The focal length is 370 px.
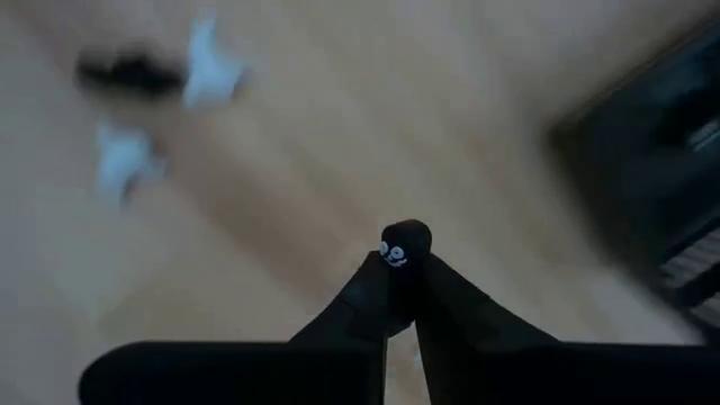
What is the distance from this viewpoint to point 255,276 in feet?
0.533

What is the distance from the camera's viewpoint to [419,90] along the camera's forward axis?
0.520 ft

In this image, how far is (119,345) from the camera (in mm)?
160

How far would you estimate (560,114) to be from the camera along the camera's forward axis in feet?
0.546

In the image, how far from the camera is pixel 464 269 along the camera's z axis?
173 mm

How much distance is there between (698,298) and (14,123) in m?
0.296

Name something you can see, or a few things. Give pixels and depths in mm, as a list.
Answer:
- black trinket (404, 244): 94 mm

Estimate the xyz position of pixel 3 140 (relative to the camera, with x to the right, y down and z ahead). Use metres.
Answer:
(-0.143, -0.025, 0.144)

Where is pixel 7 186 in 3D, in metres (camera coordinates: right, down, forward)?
(-0.145, -0.007, 0.147)

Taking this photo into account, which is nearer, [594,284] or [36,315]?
[36,315]

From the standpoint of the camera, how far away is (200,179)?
6.07 inches

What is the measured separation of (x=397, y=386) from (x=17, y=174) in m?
0.189

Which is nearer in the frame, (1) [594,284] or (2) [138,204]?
(2) [138,204]

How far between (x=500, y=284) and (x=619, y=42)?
124mm

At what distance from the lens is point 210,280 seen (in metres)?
0.161

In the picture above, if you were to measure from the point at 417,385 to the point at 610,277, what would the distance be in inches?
4.34

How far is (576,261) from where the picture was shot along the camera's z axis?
0.178 metres
